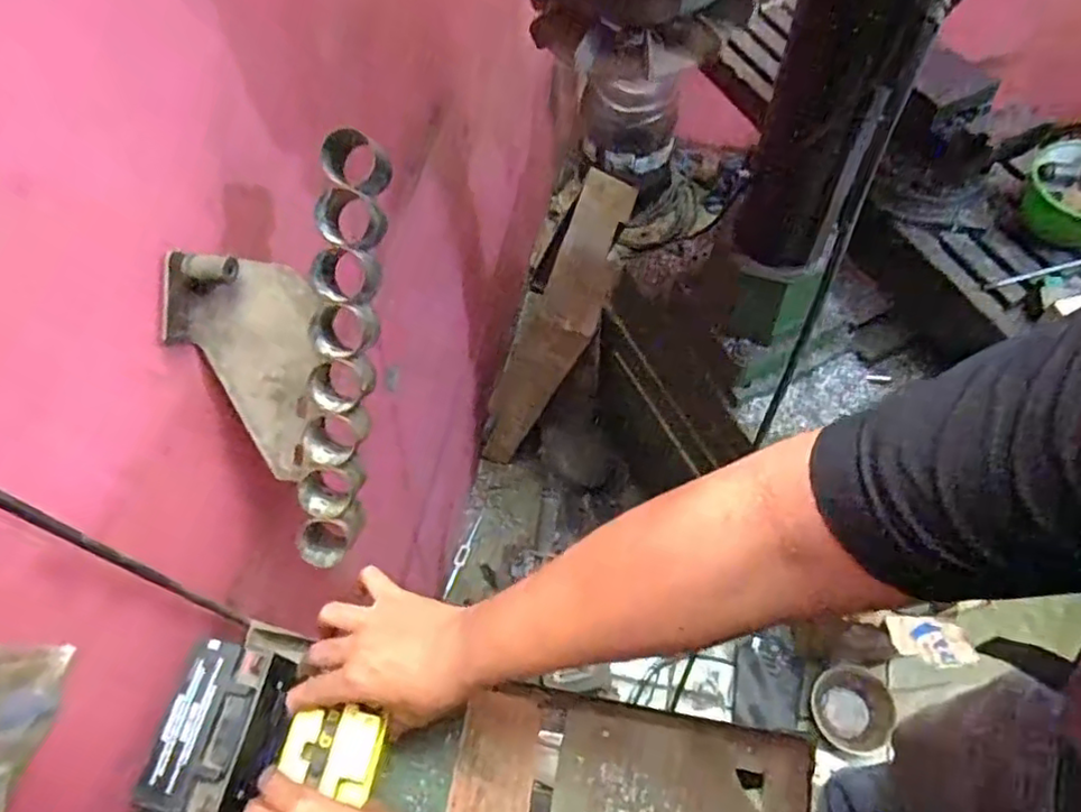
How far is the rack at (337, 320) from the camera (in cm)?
51.3
